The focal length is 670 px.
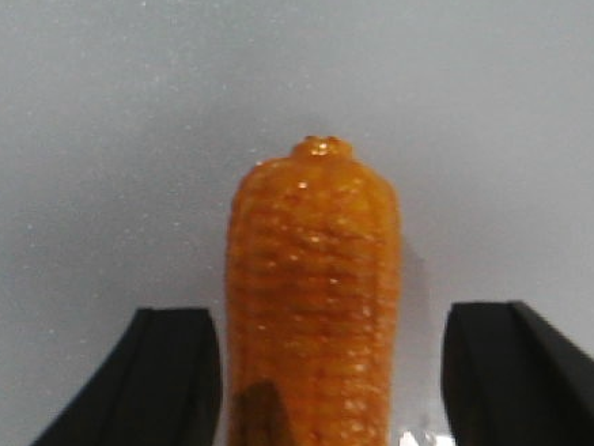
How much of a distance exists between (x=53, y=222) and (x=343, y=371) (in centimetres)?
10.2

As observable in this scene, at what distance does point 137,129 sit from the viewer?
203 mm

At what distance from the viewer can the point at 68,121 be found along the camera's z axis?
0.204 m

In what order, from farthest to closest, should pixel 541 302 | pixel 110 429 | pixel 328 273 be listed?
pixel 541 302 → pixel 328 273 → pixel 110 429

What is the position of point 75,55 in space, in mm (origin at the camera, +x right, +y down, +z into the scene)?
(-68, -52, 205)

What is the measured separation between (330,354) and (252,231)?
0.112 feet

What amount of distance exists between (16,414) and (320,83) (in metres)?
0.130

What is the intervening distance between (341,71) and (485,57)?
0.145 feet

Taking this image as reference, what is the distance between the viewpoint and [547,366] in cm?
9.4

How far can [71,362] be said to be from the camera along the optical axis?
200mm

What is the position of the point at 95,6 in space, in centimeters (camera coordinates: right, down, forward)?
(-6.2, -6.7, 20.6)

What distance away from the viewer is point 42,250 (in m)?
0.202

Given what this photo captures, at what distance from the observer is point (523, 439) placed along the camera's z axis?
85 mm

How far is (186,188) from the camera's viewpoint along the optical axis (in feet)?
0.661

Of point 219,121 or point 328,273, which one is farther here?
point 219,121

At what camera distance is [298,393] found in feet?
0.496

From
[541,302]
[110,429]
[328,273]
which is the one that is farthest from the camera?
[541,302]

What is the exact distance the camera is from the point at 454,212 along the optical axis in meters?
0.198

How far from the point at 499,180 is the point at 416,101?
3.4 cm

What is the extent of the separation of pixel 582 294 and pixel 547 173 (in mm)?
36

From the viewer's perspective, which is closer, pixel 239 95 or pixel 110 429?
pixel 110 429

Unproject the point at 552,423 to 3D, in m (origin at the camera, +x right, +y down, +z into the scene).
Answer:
(0.033, 0.026, 0.088)
